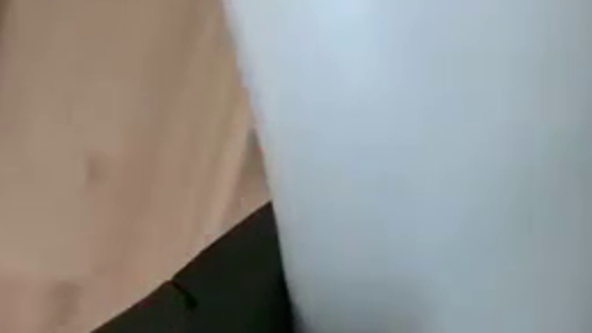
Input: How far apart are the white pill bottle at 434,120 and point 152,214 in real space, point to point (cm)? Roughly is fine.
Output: Around 23 cm
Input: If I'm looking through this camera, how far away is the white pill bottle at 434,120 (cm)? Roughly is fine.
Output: Around 7 cm
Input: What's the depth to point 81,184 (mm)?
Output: Around 279 mm
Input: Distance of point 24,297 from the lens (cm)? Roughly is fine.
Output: Around 30 cm
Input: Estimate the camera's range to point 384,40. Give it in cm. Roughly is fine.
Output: Around 7 cm
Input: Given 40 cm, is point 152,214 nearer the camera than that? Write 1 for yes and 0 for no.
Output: 1
